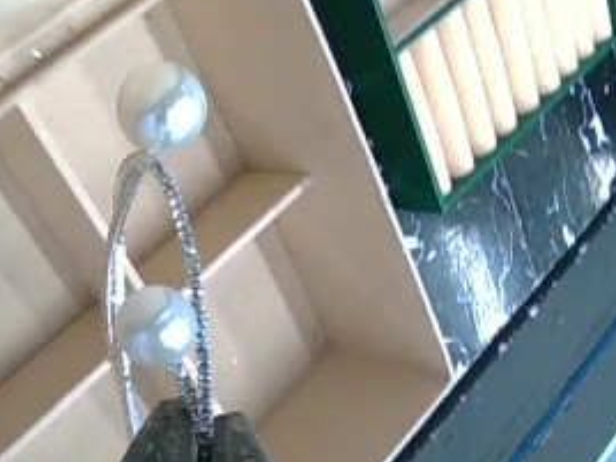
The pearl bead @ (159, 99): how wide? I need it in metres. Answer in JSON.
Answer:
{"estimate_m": 0.015}
